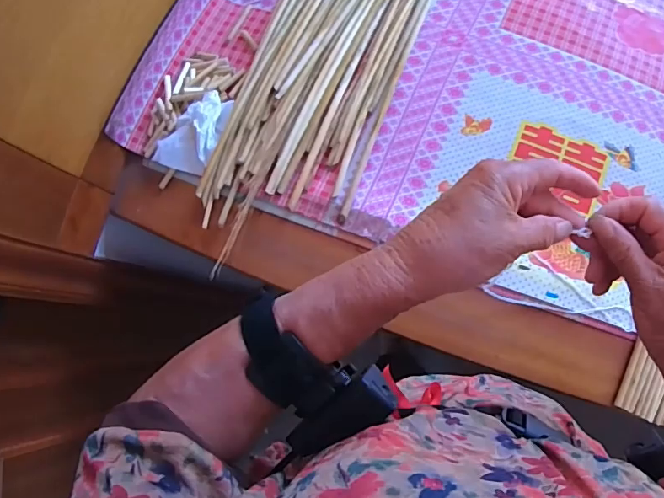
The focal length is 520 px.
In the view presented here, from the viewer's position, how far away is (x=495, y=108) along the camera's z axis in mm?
569

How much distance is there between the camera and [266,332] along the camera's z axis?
28.3 centimetres

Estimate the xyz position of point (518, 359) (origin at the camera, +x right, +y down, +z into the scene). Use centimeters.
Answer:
(19.7, 12.0, 52.2)

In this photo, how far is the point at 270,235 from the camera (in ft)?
1.942

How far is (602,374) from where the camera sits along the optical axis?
0.492 meters

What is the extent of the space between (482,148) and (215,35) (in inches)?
15.26

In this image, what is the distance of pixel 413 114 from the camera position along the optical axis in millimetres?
588

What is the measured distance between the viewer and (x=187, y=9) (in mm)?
602

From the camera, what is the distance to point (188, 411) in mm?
281

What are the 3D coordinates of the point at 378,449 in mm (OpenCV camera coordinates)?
(20, 105, 260)

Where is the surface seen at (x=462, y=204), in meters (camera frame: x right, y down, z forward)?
(0.071, -0.025, 0.276)

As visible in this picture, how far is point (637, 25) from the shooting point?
556mm

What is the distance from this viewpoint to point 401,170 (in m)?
0.578
